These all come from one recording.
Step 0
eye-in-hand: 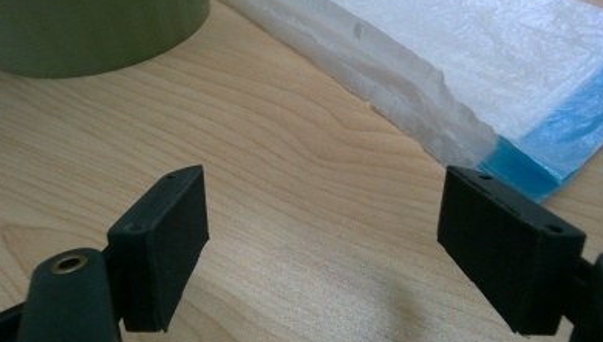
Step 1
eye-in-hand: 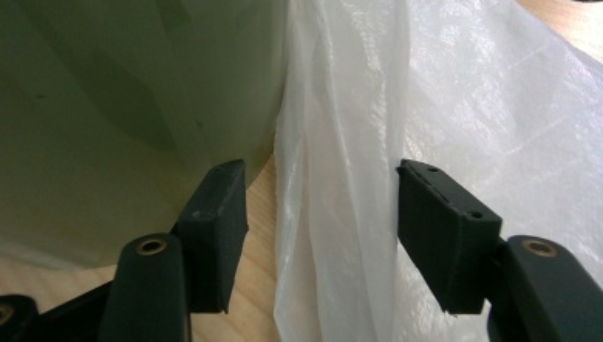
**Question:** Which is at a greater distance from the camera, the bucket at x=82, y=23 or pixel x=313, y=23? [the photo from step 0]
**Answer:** pixel x=313, y=23

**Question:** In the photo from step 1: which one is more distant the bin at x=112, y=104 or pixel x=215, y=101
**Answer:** pixel x=215, y=101

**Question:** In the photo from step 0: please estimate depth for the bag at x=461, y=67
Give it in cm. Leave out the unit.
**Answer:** 20.9

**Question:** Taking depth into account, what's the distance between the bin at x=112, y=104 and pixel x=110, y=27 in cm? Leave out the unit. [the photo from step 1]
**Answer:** 1.8

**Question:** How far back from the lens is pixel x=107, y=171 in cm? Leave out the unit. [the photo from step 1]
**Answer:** 8.7

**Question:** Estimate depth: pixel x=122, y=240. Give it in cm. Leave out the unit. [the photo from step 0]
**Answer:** 6.4

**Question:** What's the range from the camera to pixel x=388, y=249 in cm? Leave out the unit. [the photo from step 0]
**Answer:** 13.3

